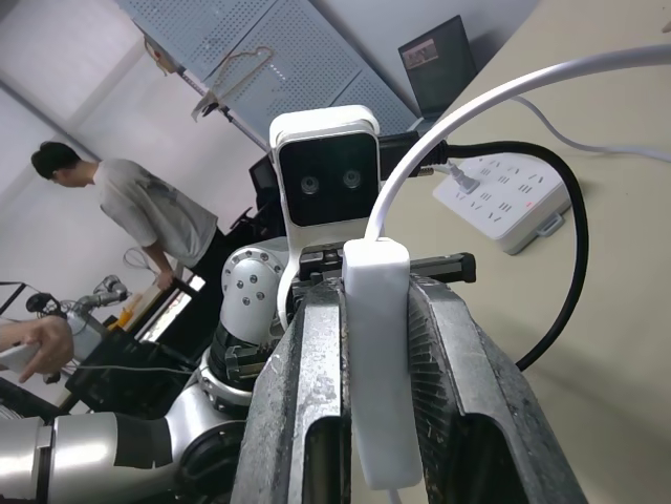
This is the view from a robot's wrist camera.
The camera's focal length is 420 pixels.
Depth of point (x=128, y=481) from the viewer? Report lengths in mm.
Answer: Maybe 260 mm.
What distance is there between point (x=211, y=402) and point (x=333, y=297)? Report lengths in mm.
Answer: approx 252 mm
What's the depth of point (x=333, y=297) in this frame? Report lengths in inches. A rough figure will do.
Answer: Its depth is about 3 in.
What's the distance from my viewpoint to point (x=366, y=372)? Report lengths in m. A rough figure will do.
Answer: Roughly 0.09 m.
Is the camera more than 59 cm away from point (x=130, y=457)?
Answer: No.
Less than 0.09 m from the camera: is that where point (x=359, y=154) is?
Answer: No.
